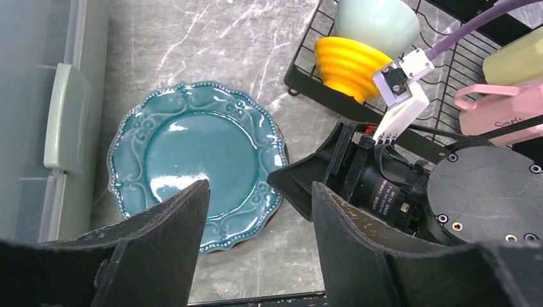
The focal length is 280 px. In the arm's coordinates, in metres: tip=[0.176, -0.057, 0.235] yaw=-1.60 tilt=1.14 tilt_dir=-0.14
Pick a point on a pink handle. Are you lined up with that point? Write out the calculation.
Pink handle: at (506, 91)
Going straight down, the gripper lands at: (227, 207)
Gap right in the picture ~ 0.367 m
Gap up in the picture ~ 0.160 m
Picture right, in the arm's axes = (cos(yaw), sin(yaw)) = (cos(-1.60), sin(-1.60)) = (-0.029, -1.000)
Picture up, in the arm's axes = (-sin(yaw), cos(yaw)) = (1.000, -0.029)
Move = gap right * picture right + gap up * picture up = 0.367 * (-0.029, -1.000) + 0.160 * (1.000, -0.029) = (0.149, -0.372) m
Goal = tip + move = (0.176, -0.057) + (0.149, -0.372) = (0.325, -0.429) m
Distance to move = sqrt(0.149**2 + (-0.372)**2) = 0.401 m
Lined up (within 0.02 m)? 0.401 >= 0.02, so no
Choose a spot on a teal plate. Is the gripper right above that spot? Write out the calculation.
Teal plate: at (198, 133)
Going straight down, the gripper lands at: (227, 207)
Gap right in the picture ~ -0.039 m
Gap up in the picture ~ 0.089 m
Picture right, in the arm's axes = (cos(yaw), sin(yaw)) = (cos(-1.60), sin(-1.60)) = (-0.029, -1.000)
Picture up, in the arm's axes = (-sin(yaw), cos(yaw)) = (1.000, -0.029)
Move = gap right * picture right + gap up * picture up = -0.039 * (-0.029, -1.000) + 0.089 * (1.000, -0.029) = (0.090, 0.036) m
Goal = tip + move = (0.176, -0.057) + (0.090, 0.036) = (0.266, -0.021) m
Distance to move = sqrt(0.090**2 + 0.036**2) = 0.097 m
Lined up (within 0.02 m)? 0.097 >= 0.02, so no
